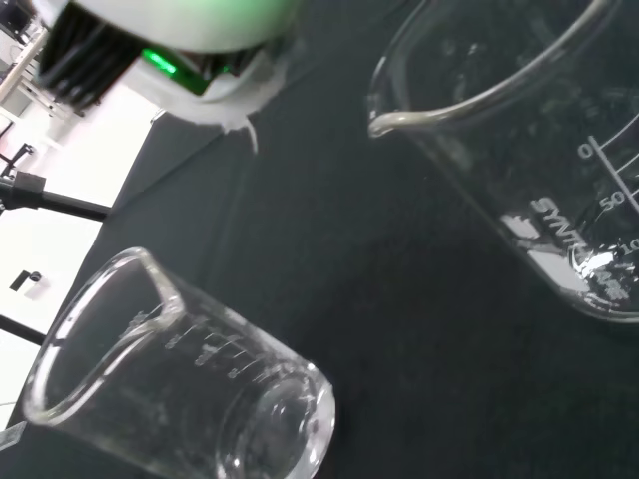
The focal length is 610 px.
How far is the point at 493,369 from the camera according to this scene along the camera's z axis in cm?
21.1

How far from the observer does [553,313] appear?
20.8cm

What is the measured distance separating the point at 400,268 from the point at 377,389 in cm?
5.8

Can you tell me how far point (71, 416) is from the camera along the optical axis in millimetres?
194

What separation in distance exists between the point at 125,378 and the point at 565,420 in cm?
13.6

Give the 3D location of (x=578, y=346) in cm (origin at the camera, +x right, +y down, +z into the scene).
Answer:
(8.1, 3.4, 19.5)

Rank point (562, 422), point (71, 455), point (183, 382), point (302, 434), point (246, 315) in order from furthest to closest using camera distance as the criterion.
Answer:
point (71, 455)
point (246, 315)
point (302, 434)
point (183, 382)
point (562, 422)

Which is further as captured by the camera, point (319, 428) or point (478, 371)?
point (319, 428)

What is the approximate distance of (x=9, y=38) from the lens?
2.713 meters

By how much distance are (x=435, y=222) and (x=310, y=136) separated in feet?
0.554

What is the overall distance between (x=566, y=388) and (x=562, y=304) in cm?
3.1

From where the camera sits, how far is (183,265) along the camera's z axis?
441mm

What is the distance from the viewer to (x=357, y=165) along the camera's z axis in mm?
355

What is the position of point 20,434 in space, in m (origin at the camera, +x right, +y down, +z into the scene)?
(-0.226, 0.146, 0.461)

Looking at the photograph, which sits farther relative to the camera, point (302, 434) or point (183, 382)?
point (302, 434)

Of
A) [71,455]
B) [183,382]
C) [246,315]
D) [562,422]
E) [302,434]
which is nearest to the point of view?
[562,422]

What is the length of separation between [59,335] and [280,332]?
10.9cm

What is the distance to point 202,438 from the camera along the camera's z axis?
0.220 meters

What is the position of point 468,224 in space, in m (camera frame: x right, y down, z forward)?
(0.063, -0.007, 0.262)

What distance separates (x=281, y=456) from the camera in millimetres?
236

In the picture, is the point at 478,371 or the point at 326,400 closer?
the point at 478,371

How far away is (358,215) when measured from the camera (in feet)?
1.062

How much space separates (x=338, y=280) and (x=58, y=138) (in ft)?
12.239
